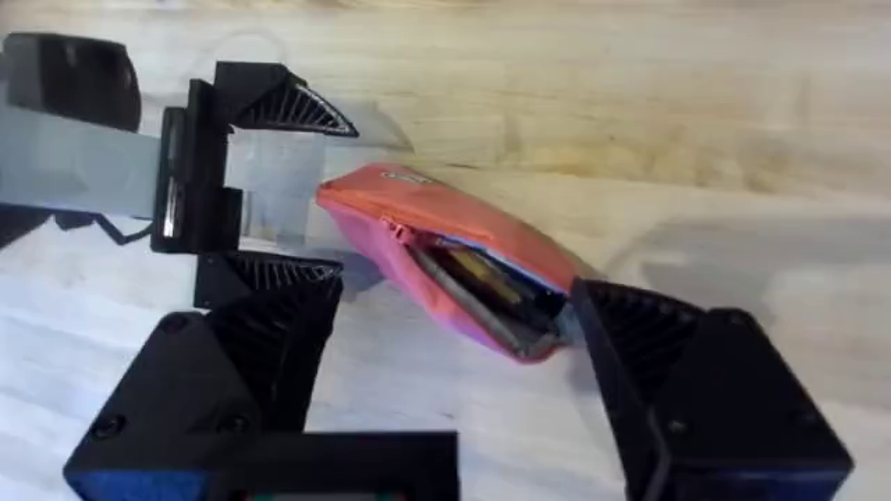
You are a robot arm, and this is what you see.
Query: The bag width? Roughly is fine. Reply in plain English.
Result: To grasp the bag, the gripper must open about 3 inches.
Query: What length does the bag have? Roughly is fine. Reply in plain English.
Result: Along its longest axis, the bag measures 8 inches.
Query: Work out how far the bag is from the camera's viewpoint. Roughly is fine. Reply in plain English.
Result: In this image, the depth of the bag is roughly 15 inches.
